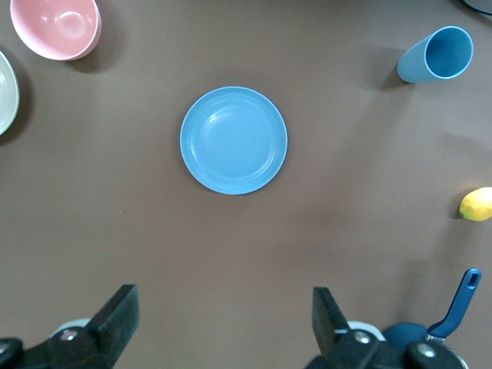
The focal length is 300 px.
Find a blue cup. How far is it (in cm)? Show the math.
Position in the image: (441, 57)
Opposite edges: (423, 39), (449, 78)
Span in pixels = √((449 - 423)² + (78 - 39)²) = 47 px
Actual span ≈ 8.0 cm
Distance from the camera = focal length × actual span / span in pixels = 300 × 8.0 / 47 = 51.1 cm
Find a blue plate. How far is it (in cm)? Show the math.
Position in the image: (233, 130)
Opposite edges: (234, 87), (234, 194)
Span in pixels = 194 - 87 = 107 px
Actual span ≈ 20.0 cm
Distance from the camera = focal length × actual span / span in pixels = 300 × 20.0 / 107 = 56.1 cm
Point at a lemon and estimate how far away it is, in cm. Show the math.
Position in the image: (475, 207)
Opposite edges: (475, 190), (475, 221)
Span in pixels = 221 - 190 = 31 px
Actual span ≈ 6.1 cm
Distance from the camera = focal length × actual span / span in pixels = 300 × 6.1 / 31 = 59.0 cm
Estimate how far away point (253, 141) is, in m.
0.571
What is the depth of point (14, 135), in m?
0.558
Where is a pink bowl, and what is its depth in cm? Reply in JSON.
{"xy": [60, 30], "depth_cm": 52.2}
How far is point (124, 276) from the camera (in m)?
0.614
